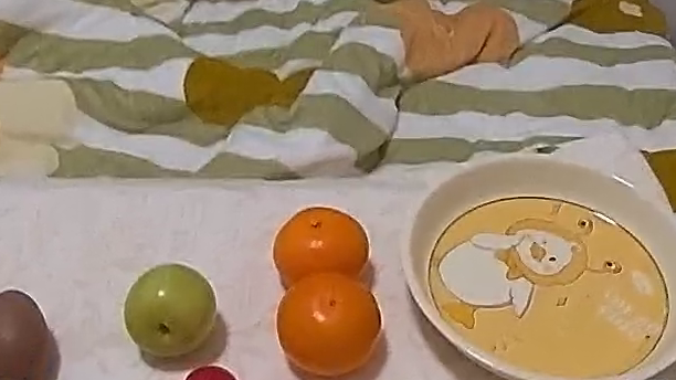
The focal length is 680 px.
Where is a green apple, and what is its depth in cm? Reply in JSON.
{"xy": [170, 310], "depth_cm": 36.7}
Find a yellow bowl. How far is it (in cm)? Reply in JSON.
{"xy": [555, 288], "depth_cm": 42.4}
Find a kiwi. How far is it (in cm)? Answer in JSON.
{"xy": [10, 333], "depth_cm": 35.8}
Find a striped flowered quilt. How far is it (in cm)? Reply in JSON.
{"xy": [168, 65], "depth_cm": 92.0}
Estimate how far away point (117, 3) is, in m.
1.05
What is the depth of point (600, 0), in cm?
114.2
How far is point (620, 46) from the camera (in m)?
1.02
